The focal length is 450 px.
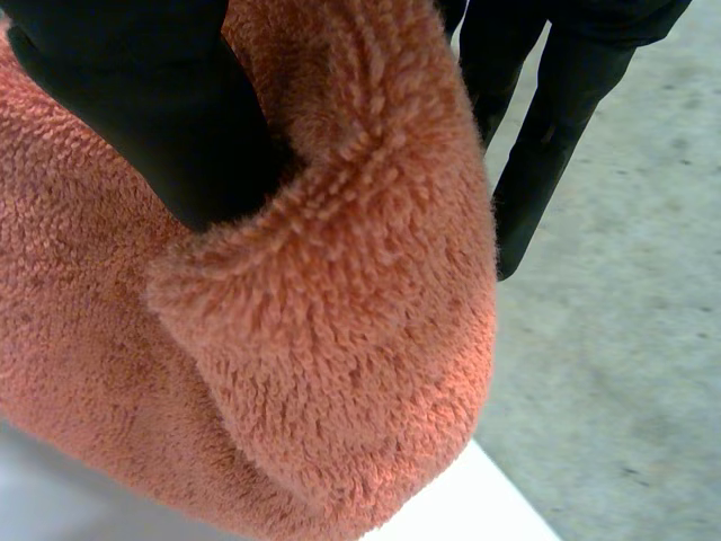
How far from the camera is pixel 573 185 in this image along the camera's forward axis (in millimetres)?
524

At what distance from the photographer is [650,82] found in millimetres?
503

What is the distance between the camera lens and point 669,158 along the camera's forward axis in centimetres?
48.8

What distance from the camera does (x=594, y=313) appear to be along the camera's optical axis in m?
0.502

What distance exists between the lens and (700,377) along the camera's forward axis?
456mm

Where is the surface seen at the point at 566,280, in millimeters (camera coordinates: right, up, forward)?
(245, -15, 517)

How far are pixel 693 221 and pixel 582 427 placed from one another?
25.4cm

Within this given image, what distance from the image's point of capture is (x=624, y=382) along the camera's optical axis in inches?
19.00

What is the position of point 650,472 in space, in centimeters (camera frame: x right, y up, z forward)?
(31.1, -21.8, 46.4)

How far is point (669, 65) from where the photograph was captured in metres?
0.497

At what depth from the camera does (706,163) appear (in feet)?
1.553

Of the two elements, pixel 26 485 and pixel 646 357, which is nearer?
pixel 26 485

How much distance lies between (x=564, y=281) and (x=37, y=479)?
0.511m

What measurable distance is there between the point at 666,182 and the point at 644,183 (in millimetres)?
20

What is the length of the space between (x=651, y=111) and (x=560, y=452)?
1.318 feet

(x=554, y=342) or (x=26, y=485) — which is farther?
(x=554, y=342)

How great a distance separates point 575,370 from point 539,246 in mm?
149

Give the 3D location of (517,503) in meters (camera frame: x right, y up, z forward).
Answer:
(0.175, -0.256, 0.478)

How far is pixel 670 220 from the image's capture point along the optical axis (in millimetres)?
481
